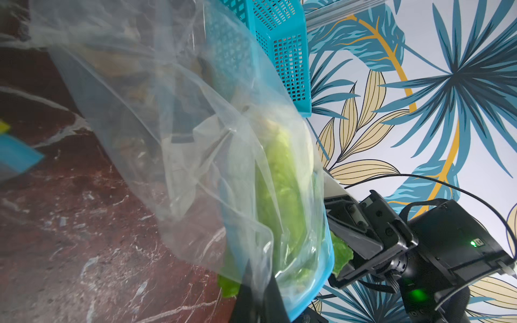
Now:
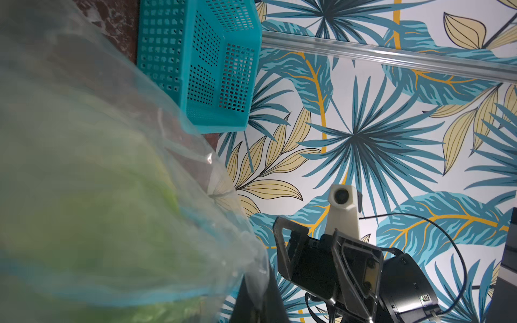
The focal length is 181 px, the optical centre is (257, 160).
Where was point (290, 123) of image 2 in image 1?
[358, 94]
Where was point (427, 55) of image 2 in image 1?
out of view
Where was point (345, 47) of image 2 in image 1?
out of view
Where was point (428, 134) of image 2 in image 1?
out of view
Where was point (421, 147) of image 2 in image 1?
out of view
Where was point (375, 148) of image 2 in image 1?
[496, 78]
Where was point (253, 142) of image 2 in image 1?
[321, 128]
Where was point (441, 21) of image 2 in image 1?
out of view
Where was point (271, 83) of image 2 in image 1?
[325, 62]
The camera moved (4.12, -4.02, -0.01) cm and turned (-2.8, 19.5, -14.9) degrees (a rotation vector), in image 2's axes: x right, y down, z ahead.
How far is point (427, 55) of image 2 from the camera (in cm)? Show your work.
Match in image 1: out of view, so can't triangulate
Depth ≈ 56.7 cm
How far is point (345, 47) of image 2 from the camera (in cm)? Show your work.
Match in image 1: out of view, so can't triangulate
Depth ≈ 60.8 cm
